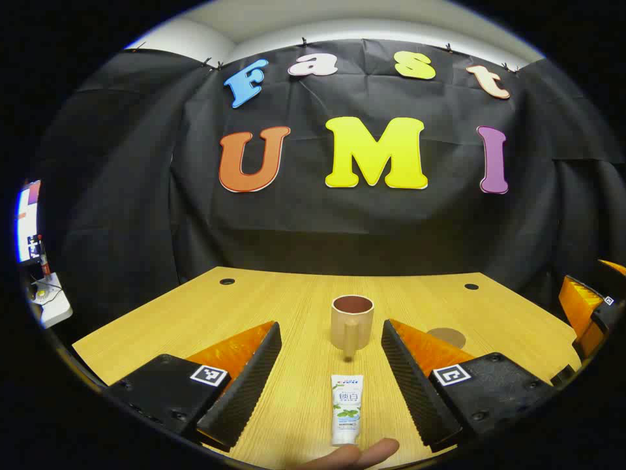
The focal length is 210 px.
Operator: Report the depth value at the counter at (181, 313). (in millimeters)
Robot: 397
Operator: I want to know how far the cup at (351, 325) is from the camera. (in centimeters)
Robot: 27.0
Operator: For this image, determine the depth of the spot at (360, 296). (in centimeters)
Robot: 34.3
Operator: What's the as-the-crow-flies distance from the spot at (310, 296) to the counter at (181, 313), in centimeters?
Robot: 34.3
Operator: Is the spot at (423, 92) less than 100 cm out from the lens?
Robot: yes
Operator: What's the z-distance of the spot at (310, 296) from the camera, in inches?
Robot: 21.0
